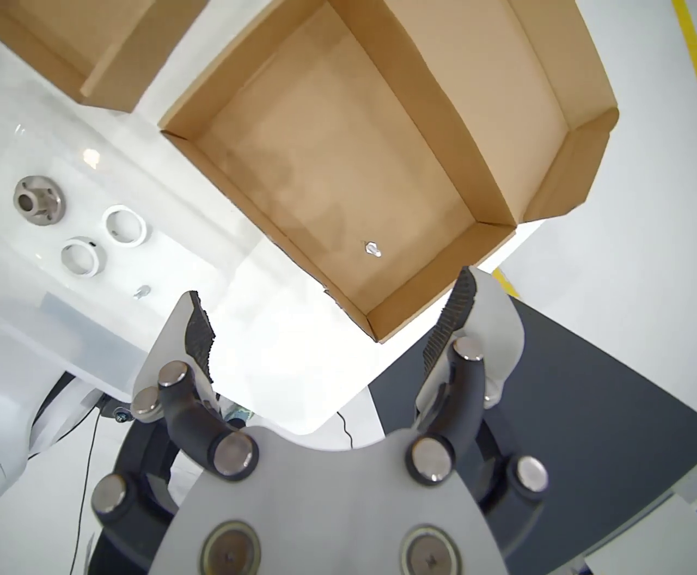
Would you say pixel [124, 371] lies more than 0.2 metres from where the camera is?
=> Yes.
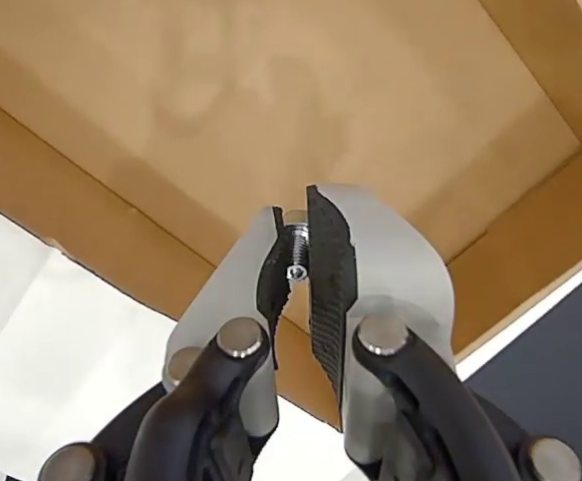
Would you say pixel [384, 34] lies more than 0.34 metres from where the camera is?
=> No.
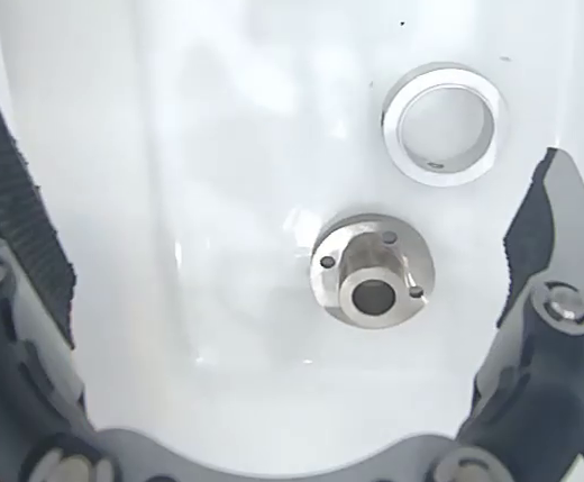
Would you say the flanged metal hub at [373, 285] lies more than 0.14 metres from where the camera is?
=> Yes.
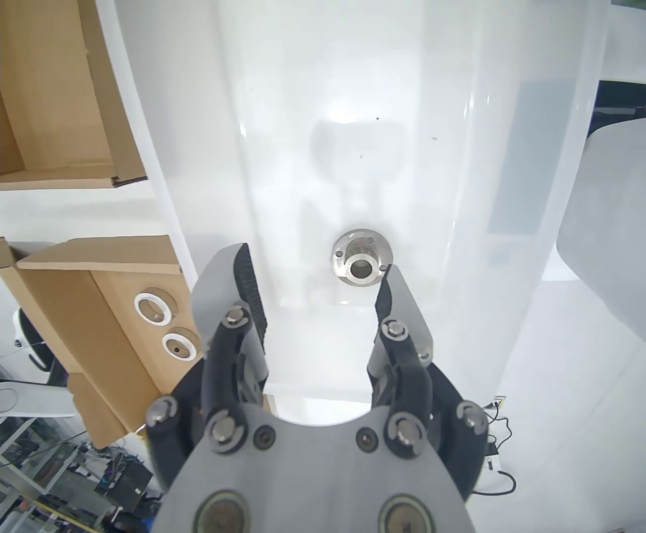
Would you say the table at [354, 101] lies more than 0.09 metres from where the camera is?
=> Yes.
